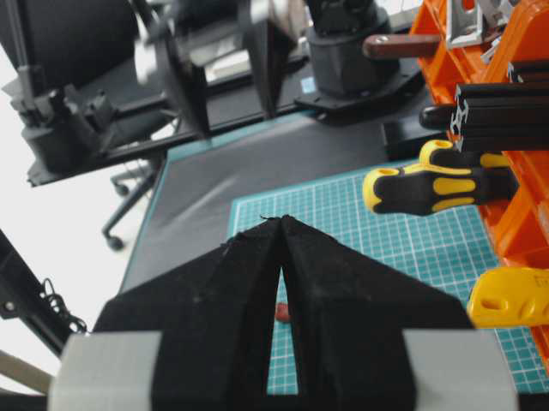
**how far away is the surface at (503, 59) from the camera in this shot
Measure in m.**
roughly 0.234 metres

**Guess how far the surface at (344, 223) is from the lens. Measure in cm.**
roughly 58.1 centimetres

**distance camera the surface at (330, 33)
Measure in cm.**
roughly 71.6 centimetres

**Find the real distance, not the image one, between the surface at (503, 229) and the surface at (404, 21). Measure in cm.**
roughly 69.8 centimetres

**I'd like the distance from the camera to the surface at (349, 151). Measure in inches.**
roughly 26.9 inches

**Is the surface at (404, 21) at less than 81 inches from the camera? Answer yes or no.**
yes

